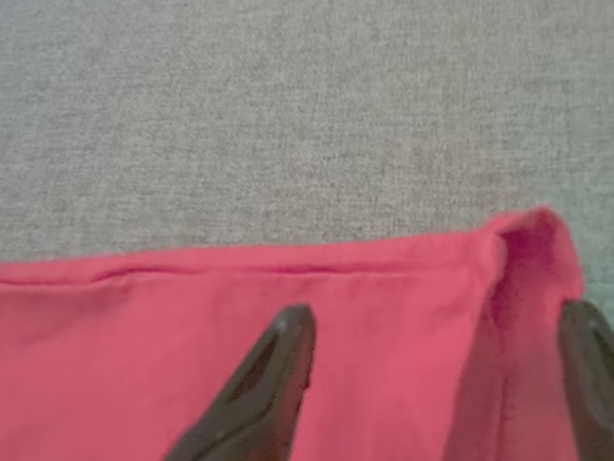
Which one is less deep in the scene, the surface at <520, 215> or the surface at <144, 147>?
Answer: The surface at <520, 215>.
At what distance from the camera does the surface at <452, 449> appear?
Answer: 10.6 cm.
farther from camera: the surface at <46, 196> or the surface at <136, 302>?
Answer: The surface at <46, 196>.
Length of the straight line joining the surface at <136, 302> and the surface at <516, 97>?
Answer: 10.0 cm.
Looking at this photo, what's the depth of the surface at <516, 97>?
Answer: 14.0 cm.
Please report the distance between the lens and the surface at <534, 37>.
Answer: 14.6 cm.
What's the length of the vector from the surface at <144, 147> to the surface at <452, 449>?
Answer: 11.4 cm.
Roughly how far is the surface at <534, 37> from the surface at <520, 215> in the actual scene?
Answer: 5.5 cm.
